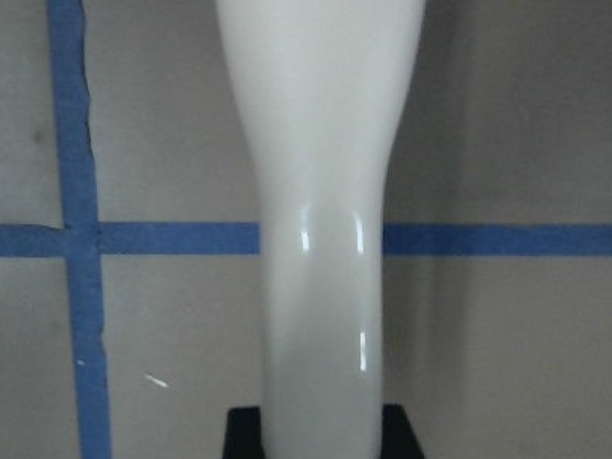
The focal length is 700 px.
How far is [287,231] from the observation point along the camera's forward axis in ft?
0.397

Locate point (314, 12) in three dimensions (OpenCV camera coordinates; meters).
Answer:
(0.001, -0.035, 0.111)

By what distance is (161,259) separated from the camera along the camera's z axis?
0.199 metres

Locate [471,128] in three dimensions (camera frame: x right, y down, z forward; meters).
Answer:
(0.045, -0.028, 0.193)

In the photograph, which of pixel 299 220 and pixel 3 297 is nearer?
pixel 299 220

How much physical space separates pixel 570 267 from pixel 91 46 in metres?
0.149

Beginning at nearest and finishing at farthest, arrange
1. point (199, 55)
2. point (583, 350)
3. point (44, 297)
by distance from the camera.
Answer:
point (199, 55), point (44, 297), point (583, 350)

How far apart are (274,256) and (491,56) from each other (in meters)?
0.098

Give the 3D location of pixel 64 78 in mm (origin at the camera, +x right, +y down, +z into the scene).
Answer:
(-63, -40, 178)

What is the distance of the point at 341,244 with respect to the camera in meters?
0.121

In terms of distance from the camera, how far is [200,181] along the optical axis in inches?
7.55

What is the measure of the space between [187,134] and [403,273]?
7.5 cm

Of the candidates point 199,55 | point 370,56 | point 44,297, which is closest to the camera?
point 370,56

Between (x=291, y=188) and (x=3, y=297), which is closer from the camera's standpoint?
(x=291, y=188)

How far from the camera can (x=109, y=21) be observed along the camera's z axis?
17.4 centimetres

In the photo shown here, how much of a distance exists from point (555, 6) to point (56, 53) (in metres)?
0.130

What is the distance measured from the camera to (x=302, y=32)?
0.112m

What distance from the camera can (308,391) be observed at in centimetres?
12.5

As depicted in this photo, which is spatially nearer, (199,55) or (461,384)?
(199,55)

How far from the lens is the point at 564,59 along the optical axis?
188 millimetres

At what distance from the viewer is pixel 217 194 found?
0.194 meters

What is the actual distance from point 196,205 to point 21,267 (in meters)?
0.053

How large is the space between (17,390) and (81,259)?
4.8 cm
